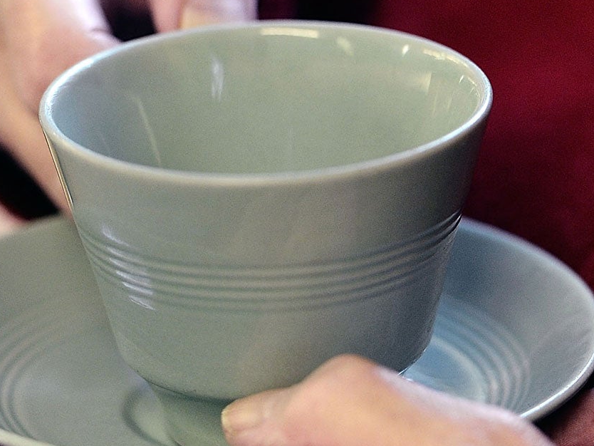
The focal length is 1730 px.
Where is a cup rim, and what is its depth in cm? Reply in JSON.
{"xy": [275, 176], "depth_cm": 31.2}
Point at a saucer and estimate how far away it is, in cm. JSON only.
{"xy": [112, 421], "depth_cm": 37.8}
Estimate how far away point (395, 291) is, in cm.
34.3
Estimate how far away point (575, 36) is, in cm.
47.2
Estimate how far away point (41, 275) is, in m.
0.410
